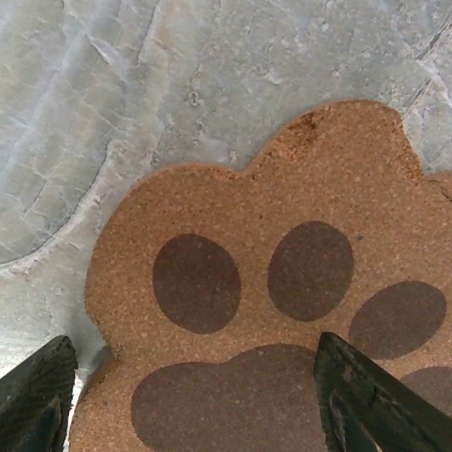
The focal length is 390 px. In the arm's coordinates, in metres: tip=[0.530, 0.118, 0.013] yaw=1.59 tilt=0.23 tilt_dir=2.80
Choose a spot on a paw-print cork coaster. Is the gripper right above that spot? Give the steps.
Paw-print cork coaster: pixel (221, 272)
Spot straight below the gripper: (195, 355)
Error right in the picture ≈ 0.006 m
Error up in the picture ≈ 0.022 m
Picture right, in the arm's axes = (cos(yaw), sin(yaw)) = (cos(1.59), sin(1.59)) = (-0.019, 1.000)
Picture up, in the arm's axes = (-sin(yaw), cos(yaw)) = (-1.000, -0.019)
Move = error right × picture right + error up × picture up = 0.006 × (-0.019, 1.000) + 0.022 × (-1.000, -0.019) = (-0.022, 0.006) m
Goal = tip + move = (0.530, 0.118) + (-0.022, 0.006) = (0.508, 0.124) m
Distance to move = √((-0.022)² + 0.006²) = 0.023 m
Lined up (within 0.02 m)? 0.023 ≥ 0.02, so no
